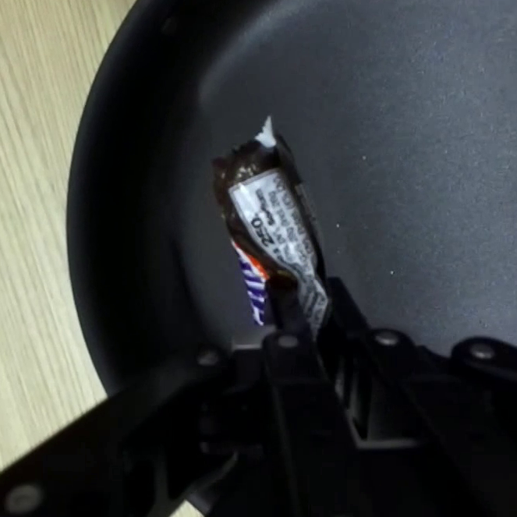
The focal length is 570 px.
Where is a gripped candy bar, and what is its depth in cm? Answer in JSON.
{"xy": [257, 184], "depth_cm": 15.7}
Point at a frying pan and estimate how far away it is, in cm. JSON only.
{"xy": [479, 102], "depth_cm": 24.3}
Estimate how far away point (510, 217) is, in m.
0.247
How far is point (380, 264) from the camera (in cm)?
25.8
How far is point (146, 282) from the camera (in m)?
0.265
